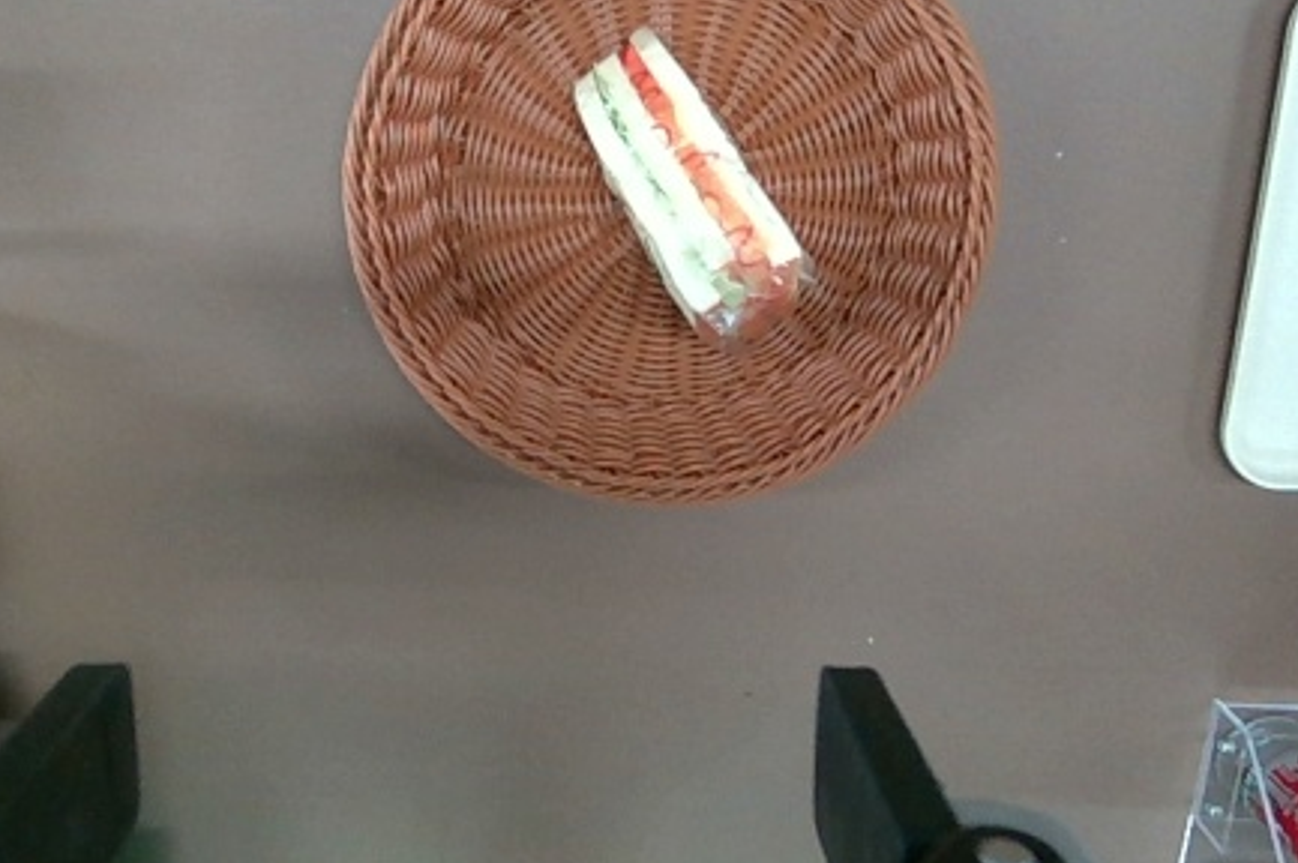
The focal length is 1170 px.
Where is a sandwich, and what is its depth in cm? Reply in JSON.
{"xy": [693, 184], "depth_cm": 47.4}
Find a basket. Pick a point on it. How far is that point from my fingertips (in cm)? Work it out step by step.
Where the fingertips would meet: at (485, 684), depth ≈ 16.3 cm
Basket: at (508, 298), depth ≈ 57.6 cm
Ahead = object depth - fingertip depth = 57.6 - 16.3 = 41.3 cm
Right of the fingertips ≈ -1.9 cm
Down from the fingertips ≈ -5.9 cm
Distance = sqrt(ahead^2 + right^2 + down^2) = sqrt(41.3^2 + (-1.9)^2 + (-5.9)^2) = 41.8 cm
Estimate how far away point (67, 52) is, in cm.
56.5
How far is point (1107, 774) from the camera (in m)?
0.651
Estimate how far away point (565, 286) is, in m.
0.576
